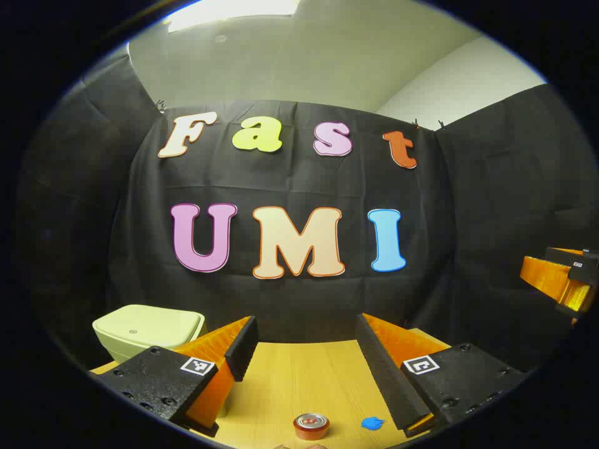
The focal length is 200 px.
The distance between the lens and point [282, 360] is 20.0 in.
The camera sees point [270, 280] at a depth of 26.9 in.
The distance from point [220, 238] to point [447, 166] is 44.4 in.
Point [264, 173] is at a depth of 29.4 in.
